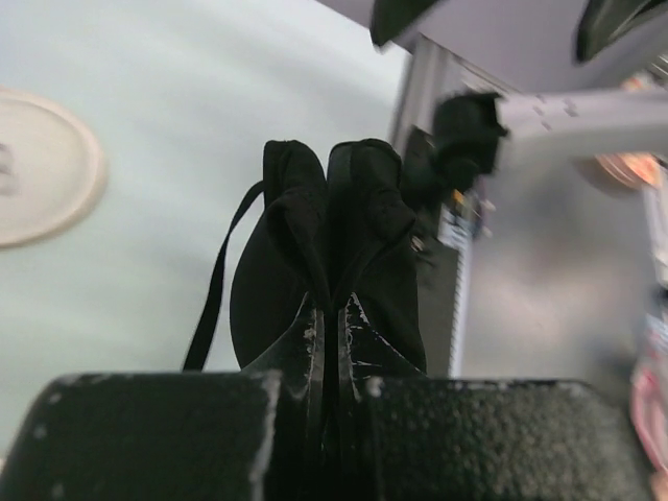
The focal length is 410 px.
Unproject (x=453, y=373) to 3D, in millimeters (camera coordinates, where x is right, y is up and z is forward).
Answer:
(128, -136, 445)

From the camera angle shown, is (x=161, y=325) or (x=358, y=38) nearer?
(x=161, y=325)

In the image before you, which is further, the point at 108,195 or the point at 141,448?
the point at 108,195

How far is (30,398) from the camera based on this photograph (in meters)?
0.294

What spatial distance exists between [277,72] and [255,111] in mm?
77

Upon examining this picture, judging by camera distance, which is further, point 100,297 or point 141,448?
point 100,297

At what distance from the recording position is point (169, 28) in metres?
0.482

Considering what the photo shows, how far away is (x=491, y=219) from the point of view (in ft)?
1.855

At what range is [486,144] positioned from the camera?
1.280ft

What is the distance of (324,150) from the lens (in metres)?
0.501

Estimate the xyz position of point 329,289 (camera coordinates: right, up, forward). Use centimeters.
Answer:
(-0.2, -1.3, 12.8)

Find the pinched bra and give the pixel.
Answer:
(332, 213)

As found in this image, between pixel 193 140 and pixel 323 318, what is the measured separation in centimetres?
37.4

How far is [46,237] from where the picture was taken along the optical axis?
13.29 inches

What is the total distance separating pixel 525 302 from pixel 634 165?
0.406 m

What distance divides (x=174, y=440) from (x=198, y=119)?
0.463 metres

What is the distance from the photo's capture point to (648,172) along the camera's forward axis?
28.85 inches

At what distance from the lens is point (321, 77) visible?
0.550 metres
